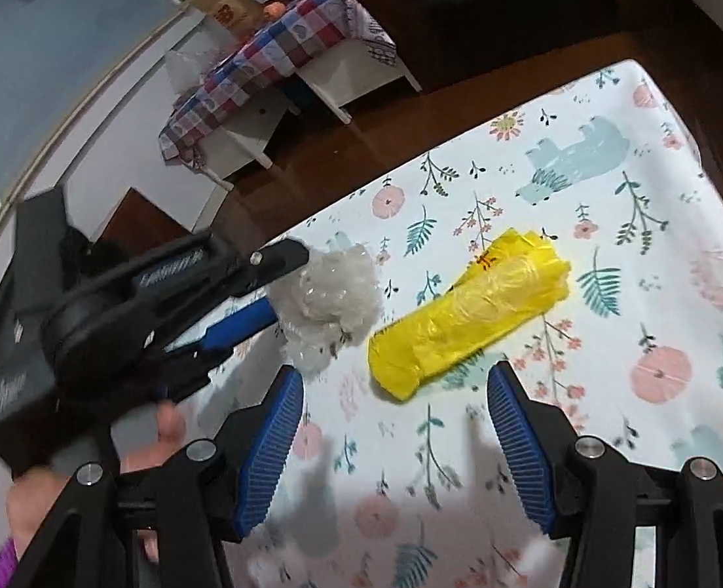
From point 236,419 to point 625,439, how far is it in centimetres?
12.3

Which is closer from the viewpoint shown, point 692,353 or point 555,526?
point 555,526

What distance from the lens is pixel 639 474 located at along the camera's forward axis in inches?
2.60

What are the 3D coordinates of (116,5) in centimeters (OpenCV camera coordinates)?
(-142.0, -154.4, 149.3)

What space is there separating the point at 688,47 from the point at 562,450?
1170mm

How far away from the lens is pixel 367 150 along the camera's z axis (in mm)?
1348

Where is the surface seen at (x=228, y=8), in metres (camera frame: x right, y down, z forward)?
(-0.611, -1.208, 1.356)

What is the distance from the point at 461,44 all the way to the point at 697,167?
3.816 feet

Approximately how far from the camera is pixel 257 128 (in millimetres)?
1820

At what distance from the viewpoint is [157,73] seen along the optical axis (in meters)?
1.746

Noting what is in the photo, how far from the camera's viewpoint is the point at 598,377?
12.7 cm

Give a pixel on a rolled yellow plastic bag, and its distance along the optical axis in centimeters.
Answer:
(466, 310), 15.6 centimeters

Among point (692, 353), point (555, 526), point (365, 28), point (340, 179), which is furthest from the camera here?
point (340, 179)

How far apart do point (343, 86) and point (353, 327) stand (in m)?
1.424

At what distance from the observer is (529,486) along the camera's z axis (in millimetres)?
77

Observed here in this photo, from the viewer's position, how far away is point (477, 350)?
0.168 meters

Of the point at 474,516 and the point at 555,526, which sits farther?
the point at 474,516

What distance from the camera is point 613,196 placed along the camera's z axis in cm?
15.3

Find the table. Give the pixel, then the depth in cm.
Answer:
[664,416], 10.4 cm
